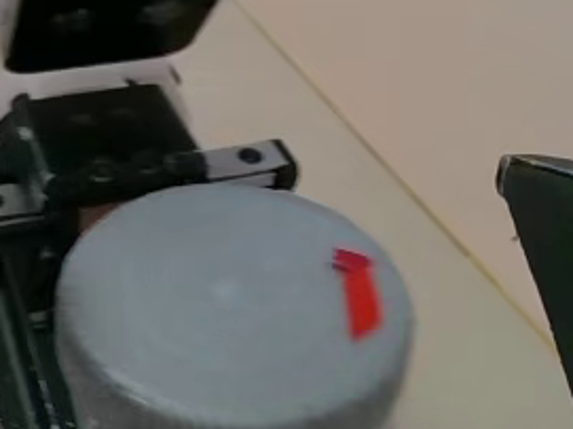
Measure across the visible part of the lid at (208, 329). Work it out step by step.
Real size ≈ 4.9 cm
Edge pixels: (58, 329), (411, 329)
Apparent size = 411 − 58 = 353 px
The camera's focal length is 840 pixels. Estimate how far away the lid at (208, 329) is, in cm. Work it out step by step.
Distance = focal length × real size ÷ apparent size = 840 × 4.9 ÷ 353 = 11.7 cm
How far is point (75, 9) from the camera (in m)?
0.154
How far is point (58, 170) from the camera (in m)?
0.167
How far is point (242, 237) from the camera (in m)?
0.134
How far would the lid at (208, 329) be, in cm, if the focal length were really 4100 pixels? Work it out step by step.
Distance = focal length × real size ÷ apparent size = 4100 × 4.9 ÷ 353 = 56.9 cm
